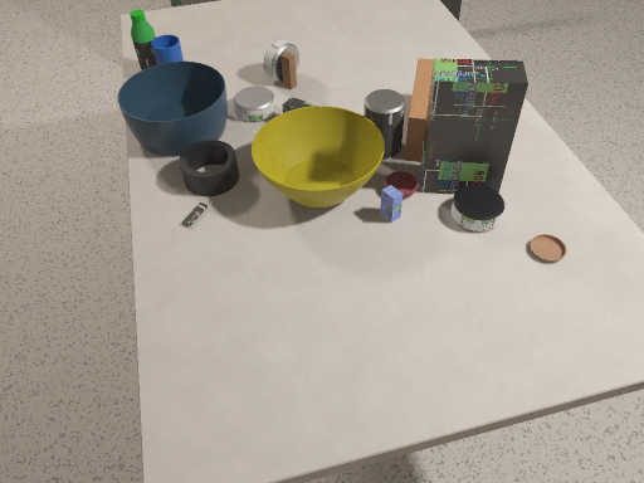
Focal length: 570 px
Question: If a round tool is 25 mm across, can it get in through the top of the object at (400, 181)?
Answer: Yes.

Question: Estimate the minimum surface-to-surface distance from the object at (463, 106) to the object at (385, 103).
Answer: ~57 mm.

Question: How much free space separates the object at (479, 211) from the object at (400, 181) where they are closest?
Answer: ~67 mm.

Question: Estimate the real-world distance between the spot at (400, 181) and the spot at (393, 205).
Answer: ~108 mm.

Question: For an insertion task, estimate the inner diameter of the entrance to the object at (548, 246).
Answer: ~52 mm.

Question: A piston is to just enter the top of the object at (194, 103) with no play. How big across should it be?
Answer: ~201 mm.

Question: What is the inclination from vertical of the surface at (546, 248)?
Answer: ~89°.

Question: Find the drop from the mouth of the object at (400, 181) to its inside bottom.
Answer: ~15 mm.

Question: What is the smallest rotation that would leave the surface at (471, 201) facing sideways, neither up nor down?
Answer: ~90°.

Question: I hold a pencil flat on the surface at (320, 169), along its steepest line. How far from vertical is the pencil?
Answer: ~90°.

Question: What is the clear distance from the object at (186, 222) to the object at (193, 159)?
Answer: ~21 mm.

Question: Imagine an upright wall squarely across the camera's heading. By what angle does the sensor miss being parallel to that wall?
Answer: ~48°.

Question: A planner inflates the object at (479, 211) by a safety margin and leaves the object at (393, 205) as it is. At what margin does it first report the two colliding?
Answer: ~87 mm.

